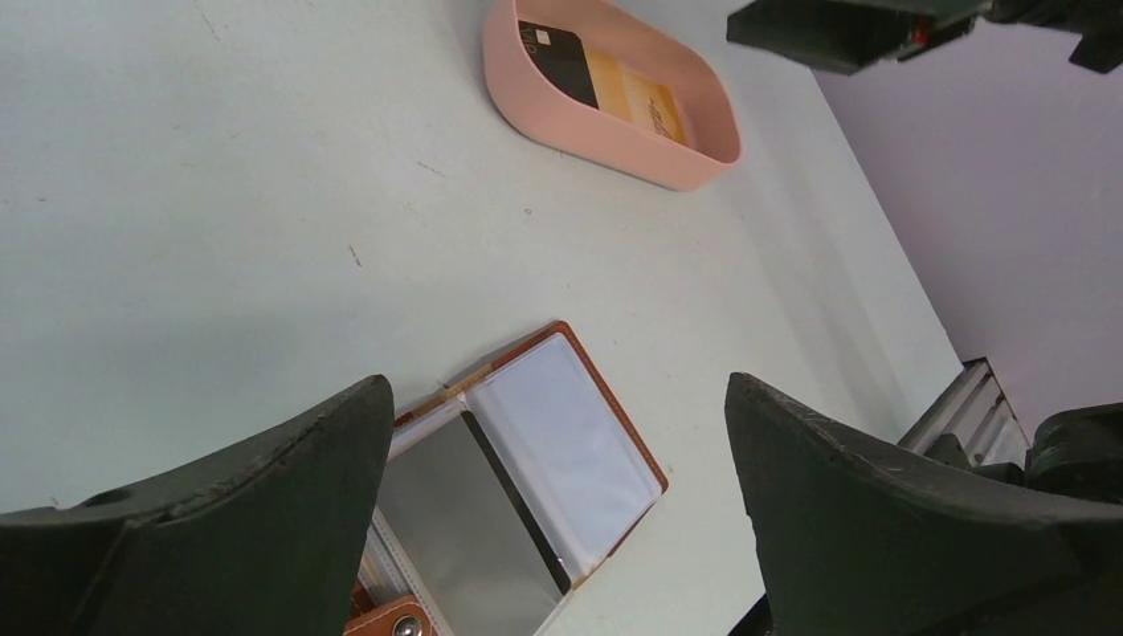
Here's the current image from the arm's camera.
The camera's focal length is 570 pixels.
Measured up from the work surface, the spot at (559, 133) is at 2.5 cm.
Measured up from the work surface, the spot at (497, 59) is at 2.0 cm.
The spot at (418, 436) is 1.8 cm above the work surface.
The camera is 22.2 cm above the work surface.
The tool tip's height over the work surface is 10.5 cm.
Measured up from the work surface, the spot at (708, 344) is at 0.0 cm.
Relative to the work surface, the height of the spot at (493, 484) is 1.6 cm.
